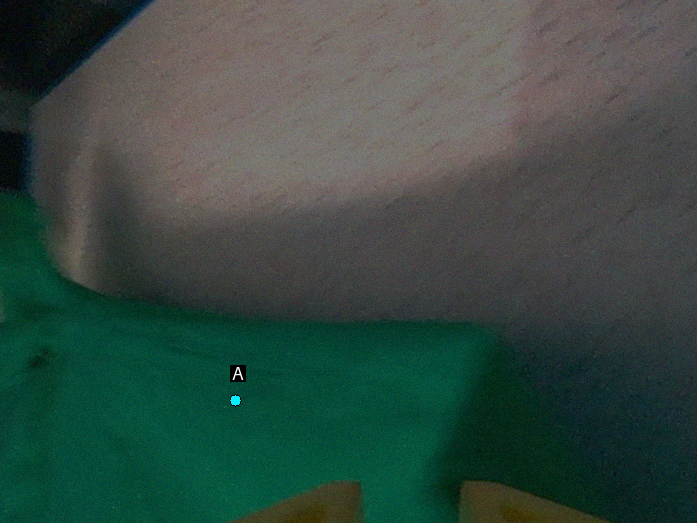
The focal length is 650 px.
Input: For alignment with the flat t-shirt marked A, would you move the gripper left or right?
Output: Going by the photo, left.
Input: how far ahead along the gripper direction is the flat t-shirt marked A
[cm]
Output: Around 17.2 centimetres forward.
